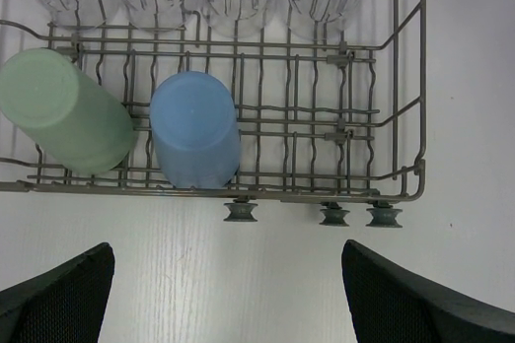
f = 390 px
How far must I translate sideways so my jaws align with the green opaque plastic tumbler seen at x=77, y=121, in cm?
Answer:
11.1 centimetres left
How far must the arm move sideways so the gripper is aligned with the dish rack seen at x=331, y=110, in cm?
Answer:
11.0 centimetres right
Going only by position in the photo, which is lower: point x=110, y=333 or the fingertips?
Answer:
point x=110, y=333
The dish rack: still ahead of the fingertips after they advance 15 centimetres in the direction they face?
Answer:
yes
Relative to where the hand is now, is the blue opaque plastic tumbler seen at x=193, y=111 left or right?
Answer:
left
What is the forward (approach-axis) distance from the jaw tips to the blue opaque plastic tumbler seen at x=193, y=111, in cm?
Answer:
14.1 centimetres
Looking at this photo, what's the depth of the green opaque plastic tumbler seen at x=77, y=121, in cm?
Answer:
28.8 centimetres
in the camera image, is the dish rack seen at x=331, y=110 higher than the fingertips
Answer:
yes
